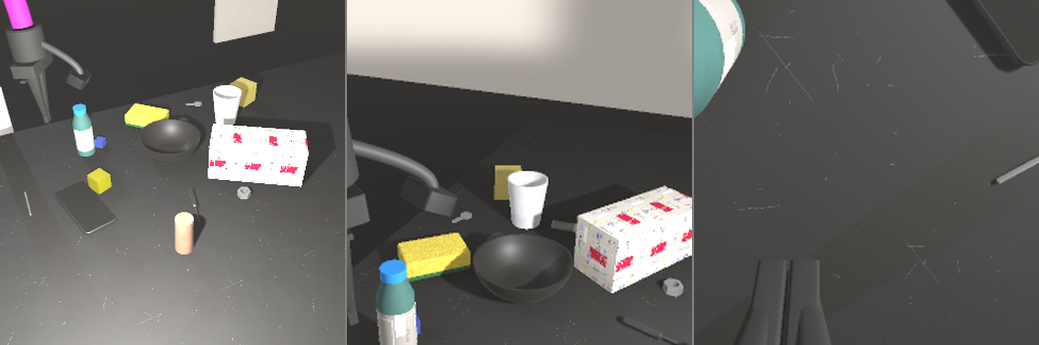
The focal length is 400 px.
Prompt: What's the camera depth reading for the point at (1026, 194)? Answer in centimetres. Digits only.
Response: 27.2

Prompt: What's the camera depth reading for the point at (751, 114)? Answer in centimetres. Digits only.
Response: 21.6

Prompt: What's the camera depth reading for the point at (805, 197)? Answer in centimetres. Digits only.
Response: 24.4

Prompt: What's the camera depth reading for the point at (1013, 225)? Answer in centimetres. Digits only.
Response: 28.1

